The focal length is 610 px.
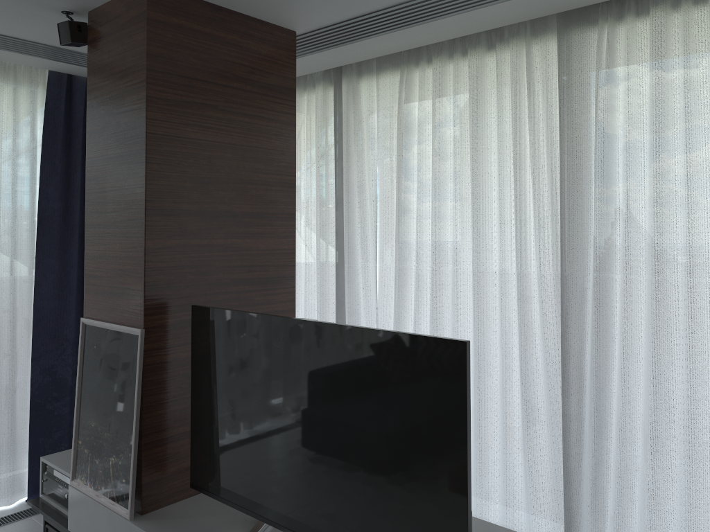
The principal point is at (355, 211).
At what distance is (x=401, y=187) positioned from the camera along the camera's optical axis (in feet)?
11.0

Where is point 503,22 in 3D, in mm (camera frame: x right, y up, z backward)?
(694, 882, -2857)

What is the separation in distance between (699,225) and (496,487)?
1586mm

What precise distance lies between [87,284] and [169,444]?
778mm

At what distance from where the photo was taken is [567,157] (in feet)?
9.10

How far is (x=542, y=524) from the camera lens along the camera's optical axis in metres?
2.83

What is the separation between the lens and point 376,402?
1.77 meters

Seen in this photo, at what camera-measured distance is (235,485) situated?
86.0 inches

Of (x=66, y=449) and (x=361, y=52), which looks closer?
(x=361, y=52)

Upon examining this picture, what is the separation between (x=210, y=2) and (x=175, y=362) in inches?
59.2

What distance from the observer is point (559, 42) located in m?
2.82

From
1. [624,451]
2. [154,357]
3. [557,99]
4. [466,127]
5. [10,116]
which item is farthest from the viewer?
[10,116]

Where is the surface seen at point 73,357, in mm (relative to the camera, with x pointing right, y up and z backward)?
(-1759, -910, -3822)

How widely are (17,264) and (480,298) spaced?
8.71 ft

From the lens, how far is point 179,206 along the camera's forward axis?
247 centimetres

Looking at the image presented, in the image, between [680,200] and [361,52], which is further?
[361,52]

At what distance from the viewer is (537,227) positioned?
2.87m

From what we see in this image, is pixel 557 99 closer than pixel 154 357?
No

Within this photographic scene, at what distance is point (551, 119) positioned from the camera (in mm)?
2847

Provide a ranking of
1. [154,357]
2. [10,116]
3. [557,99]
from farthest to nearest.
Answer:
[10,116] → [557,99] → [154,357]

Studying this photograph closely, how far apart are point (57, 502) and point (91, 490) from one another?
494mm

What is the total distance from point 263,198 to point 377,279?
1.01 meters

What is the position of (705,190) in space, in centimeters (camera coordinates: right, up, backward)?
(140, 8, -244)
